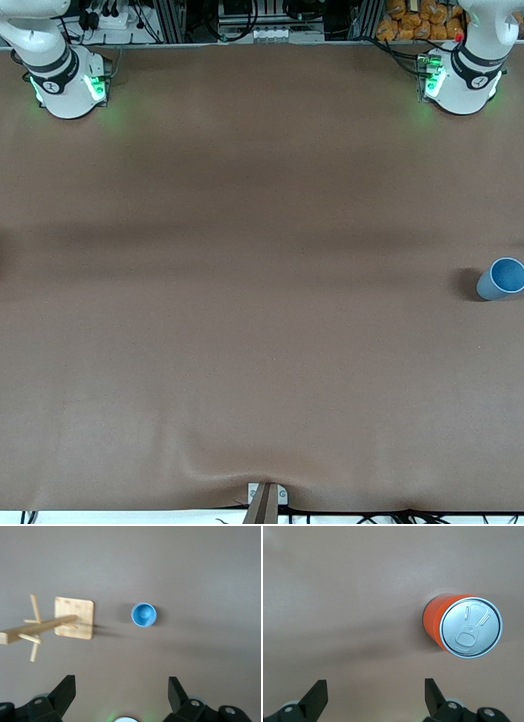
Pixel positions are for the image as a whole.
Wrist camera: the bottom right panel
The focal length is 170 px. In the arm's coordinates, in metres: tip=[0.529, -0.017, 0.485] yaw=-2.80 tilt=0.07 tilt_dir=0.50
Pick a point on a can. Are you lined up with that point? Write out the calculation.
Can: at (463, 627)
Spot straight below the gripper: (392, 620)
Gap right in the image ≈ 0.197 m
Gap up in the image ≈ 0.007 m, ignoring height (the point only appears below the landing spot because of the viewpoint)
Image right, in the arm's axes = (cos(yaw), sin(yaw)) = (cos(-2.80), sin(-2.80)) = (-0.942, -0.335)
Image up, in the arm's axes = (-sin(yaw), cos(yaw)) = (0.335, -0.942)
Move = gap right × image right + gap up × image up = 0.197 × (-0.942, -0.335) + 0.007 × (0.335, -0.942) = (-0.183, -0.073) m
Target = tip + move = (0.529, -0.017) + (-0.183, -0.073) = (0.346, -0.090) m
Distance to move = √((-0.183)² + (-0.073)²) = 0.197 m
Lined up (within 0.02 m)? 0.197 ≥ 0.02, so no
